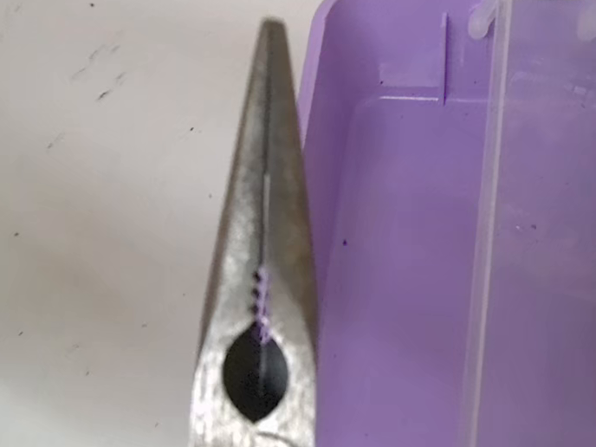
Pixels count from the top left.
Q1. farther from camera: point (16, 397) than point (447, 379)? Yes or no?
A1. Yes

Q2. farther from camera: point (36, 226) than point (406, 238)? Yes or no?
A2. Yes

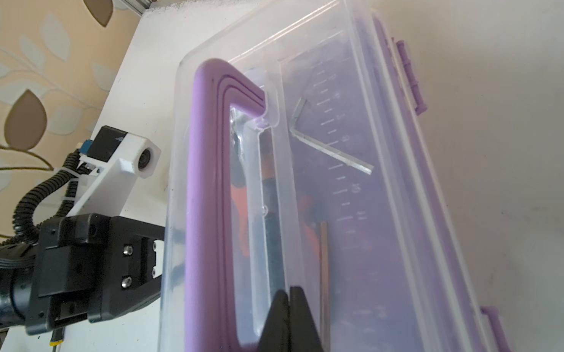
Q3. farther from camera: point (507, 46) than point (132, 8)? Yes or no?
A3. No

Q4. farther from camera: point (522, 32) than point (54, 144)? Yes or no?
A4. No

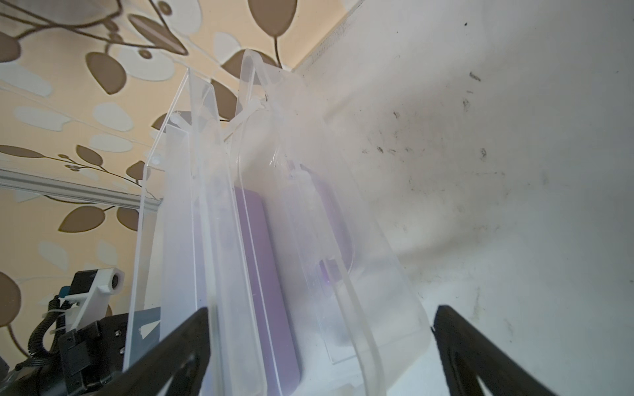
Q5. farther from camera: point (63, 68) than point (446, 368)? Yes or no?
A5. Yes

Q6. farther from camera: point (564, 140) than point (436, 159)? Yes or no?
A6. No

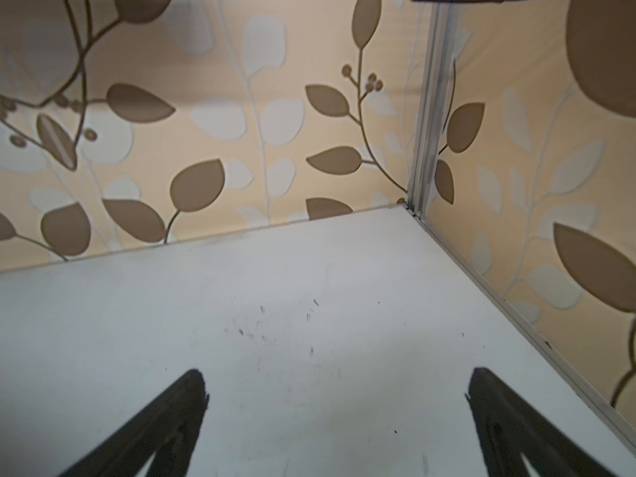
Q7. farther from camera: point (192, 265) than point (512, 205)? Yes or no?
A7. Yes

Q8. farther from camera: point (280, 18) than point (346, 156)? Yes or no?
A8. No

